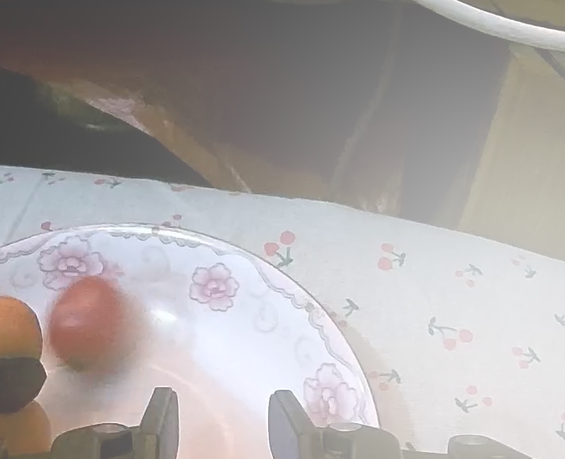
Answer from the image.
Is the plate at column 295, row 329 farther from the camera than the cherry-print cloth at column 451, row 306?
No
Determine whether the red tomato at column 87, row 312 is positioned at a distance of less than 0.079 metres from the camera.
No
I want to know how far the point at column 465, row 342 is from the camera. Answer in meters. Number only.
0.217
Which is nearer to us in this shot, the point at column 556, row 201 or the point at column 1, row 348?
point at column 1, row 348
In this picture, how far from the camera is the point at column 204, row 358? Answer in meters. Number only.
0.199
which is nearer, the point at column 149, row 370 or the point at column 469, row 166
point at column 149, row 370
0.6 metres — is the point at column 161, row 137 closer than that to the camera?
Yes
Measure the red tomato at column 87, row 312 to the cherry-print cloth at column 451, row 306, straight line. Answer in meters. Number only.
0.142
